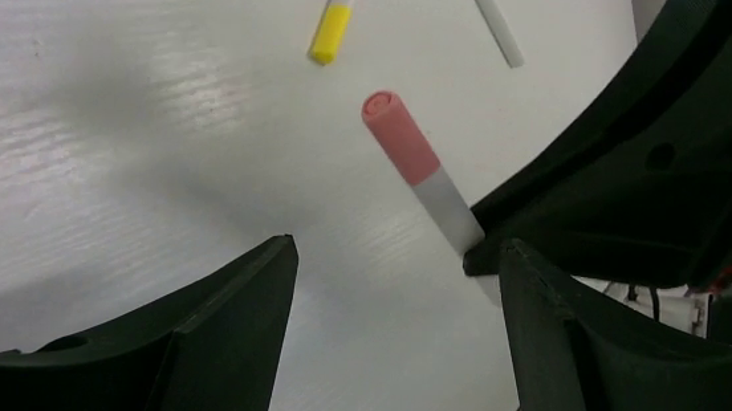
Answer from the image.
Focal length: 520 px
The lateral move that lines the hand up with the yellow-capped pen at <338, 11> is 3.3 cm left.
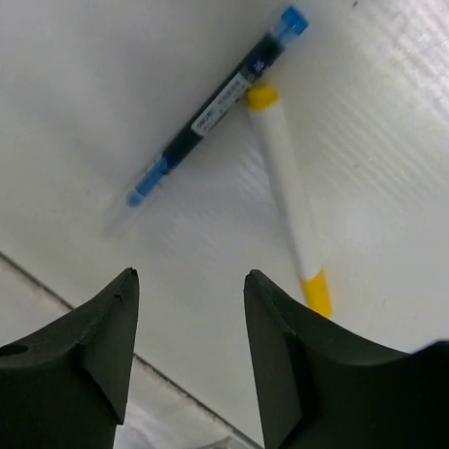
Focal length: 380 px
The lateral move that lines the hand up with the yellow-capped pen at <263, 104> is 2.8 cm right.
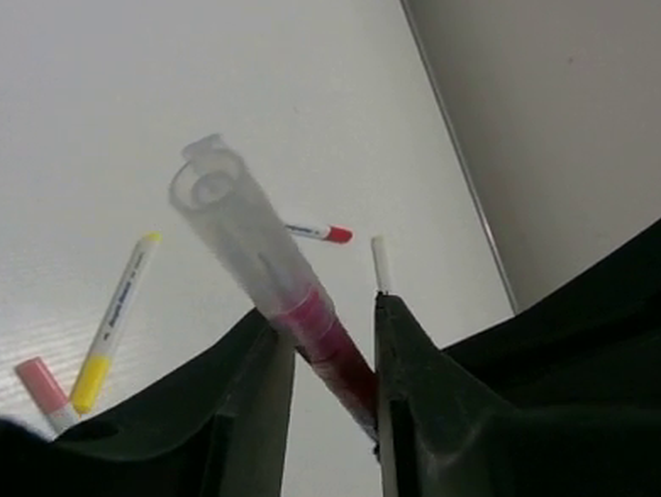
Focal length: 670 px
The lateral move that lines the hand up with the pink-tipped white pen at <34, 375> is 16.9 cm left.
